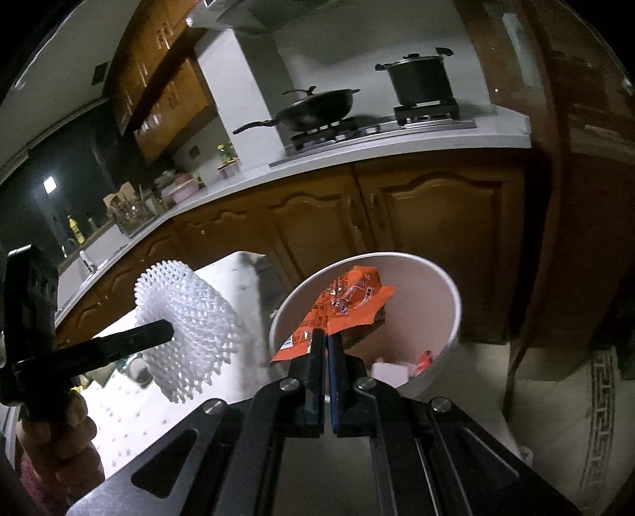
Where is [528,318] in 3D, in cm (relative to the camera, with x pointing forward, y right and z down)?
(56.1, 65.7, 14.7)

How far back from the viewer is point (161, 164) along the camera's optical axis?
1.776 meters

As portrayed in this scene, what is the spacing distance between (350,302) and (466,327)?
0.836 m

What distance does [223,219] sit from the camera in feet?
3.549

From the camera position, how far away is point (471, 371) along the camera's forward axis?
2.355ft

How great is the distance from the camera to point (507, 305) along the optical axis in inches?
24.24

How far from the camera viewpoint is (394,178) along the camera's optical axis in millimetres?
580

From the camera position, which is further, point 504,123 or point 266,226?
point 266,226

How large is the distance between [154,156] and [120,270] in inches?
41.41

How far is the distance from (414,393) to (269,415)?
0.153 meters

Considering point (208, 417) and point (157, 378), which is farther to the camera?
point (157, 378)

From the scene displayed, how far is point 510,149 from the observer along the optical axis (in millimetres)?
364

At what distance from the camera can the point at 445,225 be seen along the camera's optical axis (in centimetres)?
58.4

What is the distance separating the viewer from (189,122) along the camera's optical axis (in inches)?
44.85

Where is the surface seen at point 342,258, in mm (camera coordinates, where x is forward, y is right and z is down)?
(862, 71, -49)

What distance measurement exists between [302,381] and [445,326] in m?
0.228

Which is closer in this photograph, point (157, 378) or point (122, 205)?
point (157, 378)
